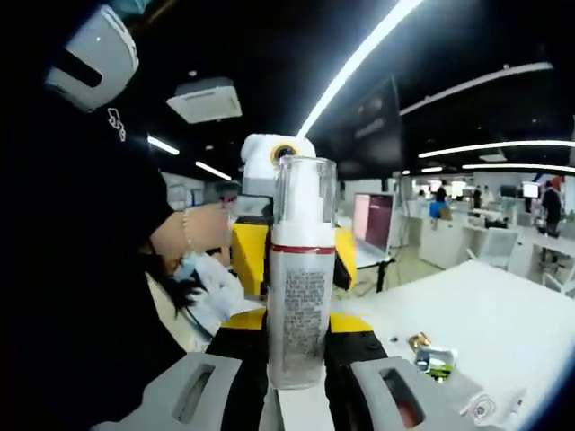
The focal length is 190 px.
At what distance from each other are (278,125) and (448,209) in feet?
11.797

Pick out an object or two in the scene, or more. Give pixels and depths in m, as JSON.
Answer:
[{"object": "upright spray bottle", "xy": [299, 296], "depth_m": 0.081}]

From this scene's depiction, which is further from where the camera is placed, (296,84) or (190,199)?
(190,199)

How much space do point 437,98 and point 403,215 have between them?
2.313 m

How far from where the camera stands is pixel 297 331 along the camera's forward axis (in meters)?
0.078

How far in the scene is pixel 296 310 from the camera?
7.9 cm

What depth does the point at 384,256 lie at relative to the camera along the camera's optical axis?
2.169 feet

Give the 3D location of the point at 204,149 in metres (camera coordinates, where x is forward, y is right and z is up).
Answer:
(4.497, -2.601, 2.045)

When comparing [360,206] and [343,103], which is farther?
[343,103]

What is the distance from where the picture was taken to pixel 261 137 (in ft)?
0.599

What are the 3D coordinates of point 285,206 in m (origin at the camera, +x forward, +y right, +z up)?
(0.087, -0.006, 0.008)

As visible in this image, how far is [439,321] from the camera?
1.340 feet

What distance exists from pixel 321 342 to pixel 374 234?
2.436ft

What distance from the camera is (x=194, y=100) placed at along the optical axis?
183.7 centimetres

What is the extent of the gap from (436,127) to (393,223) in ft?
13.573

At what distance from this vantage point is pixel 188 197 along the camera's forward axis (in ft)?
16.020

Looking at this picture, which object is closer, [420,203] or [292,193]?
[292,193]

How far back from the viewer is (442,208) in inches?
93.17
